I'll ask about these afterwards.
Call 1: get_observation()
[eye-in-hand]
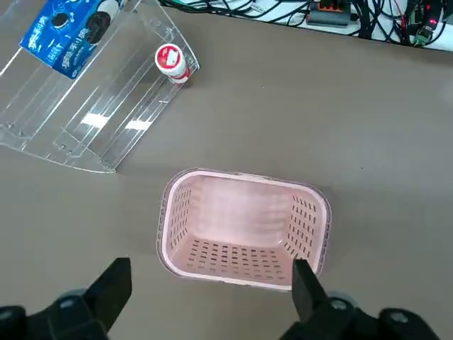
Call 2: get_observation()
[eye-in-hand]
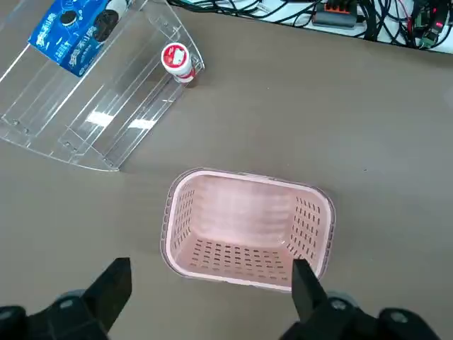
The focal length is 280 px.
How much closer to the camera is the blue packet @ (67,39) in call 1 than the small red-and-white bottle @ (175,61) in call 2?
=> 13.9 centimeters
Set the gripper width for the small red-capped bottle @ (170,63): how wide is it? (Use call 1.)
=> Roughly 5.4 centimeters
